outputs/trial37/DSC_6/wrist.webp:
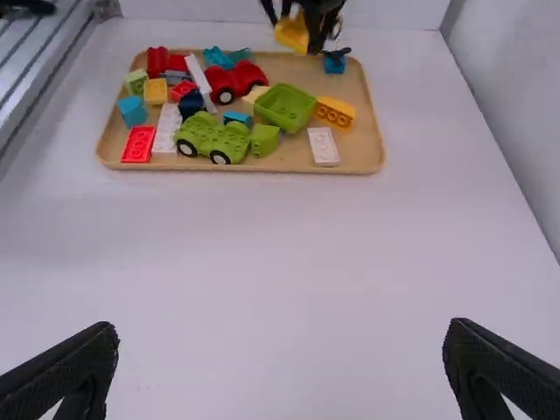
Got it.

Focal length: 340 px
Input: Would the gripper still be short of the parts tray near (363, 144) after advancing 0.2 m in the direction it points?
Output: yes
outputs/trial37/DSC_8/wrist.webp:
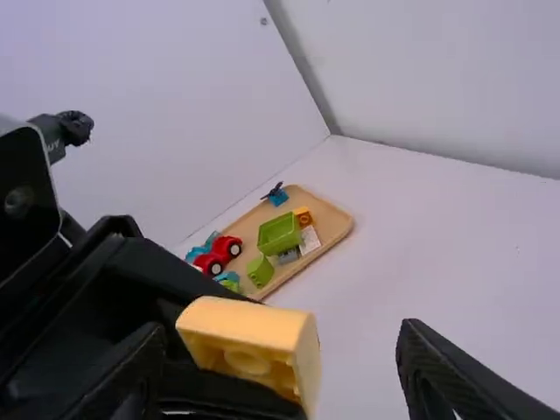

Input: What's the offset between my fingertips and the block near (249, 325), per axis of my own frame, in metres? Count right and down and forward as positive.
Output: (-0.008, -0.010, -0.005)
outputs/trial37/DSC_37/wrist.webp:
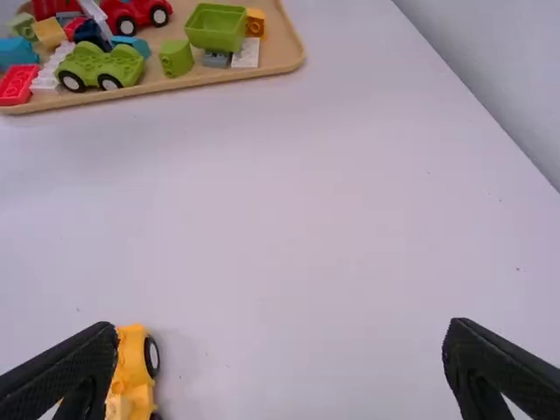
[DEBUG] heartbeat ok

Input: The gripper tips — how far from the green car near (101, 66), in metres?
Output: 0.419
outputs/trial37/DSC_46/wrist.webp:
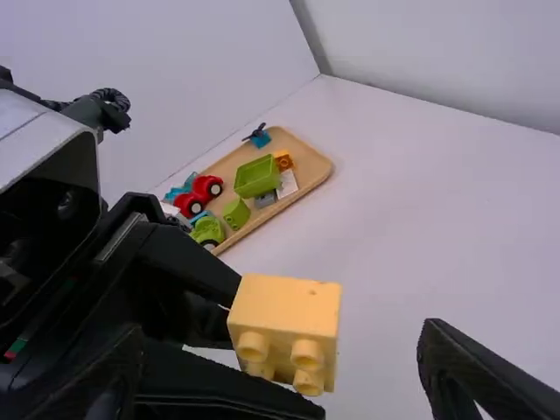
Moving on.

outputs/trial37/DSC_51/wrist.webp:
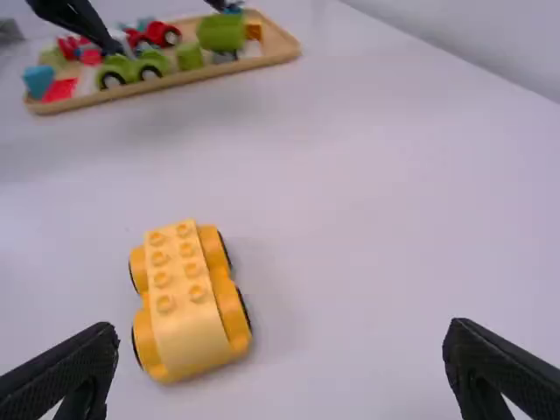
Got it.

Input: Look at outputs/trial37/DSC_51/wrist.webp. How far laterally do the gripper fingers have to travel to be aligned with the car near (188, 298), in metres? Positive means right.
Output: -0.049
